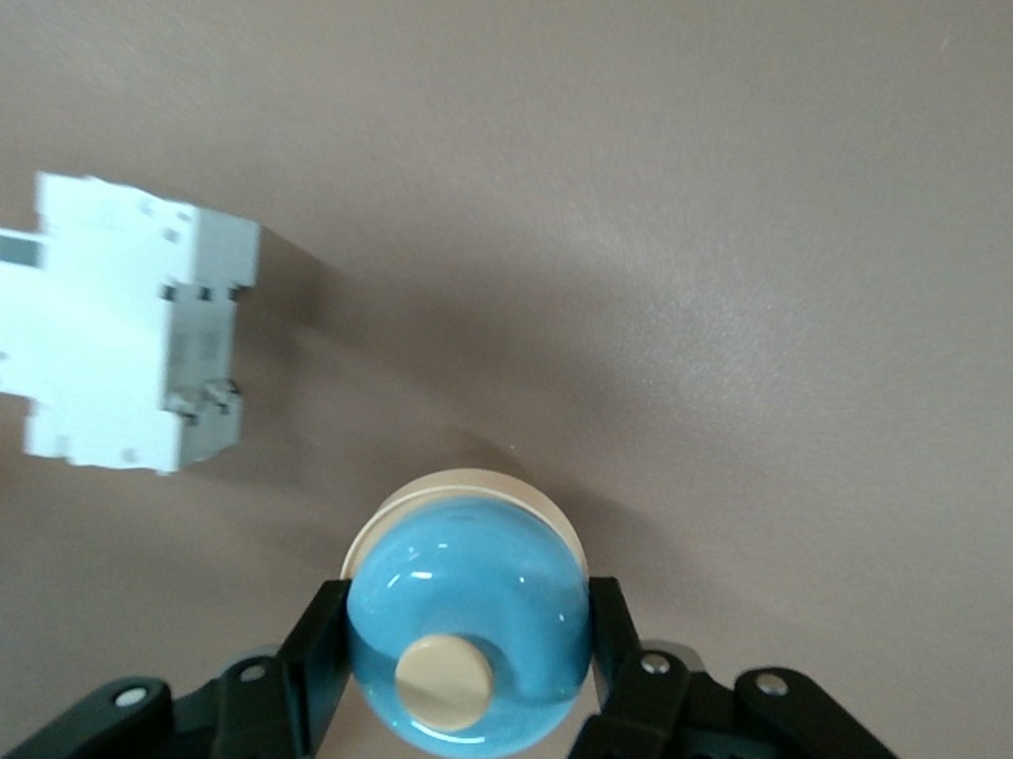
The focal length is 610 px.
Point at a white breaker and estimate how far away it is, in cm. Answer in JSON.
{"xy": [117, 299], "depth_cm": 16.2}
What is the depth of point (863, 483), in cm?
19.1
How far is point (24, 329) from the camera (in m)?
0.165
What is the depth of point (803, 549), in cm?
19.5
